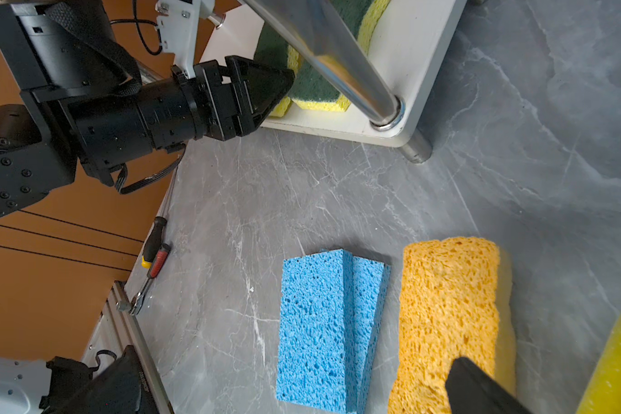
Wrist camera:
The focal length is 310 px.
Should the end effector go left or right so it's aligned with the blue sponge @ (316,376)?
right
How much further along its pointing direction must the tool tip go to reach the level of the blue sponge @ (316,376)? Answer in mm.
106
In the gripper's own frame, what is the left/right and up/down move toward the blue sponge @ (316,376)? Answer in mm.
right by 20, down by 155
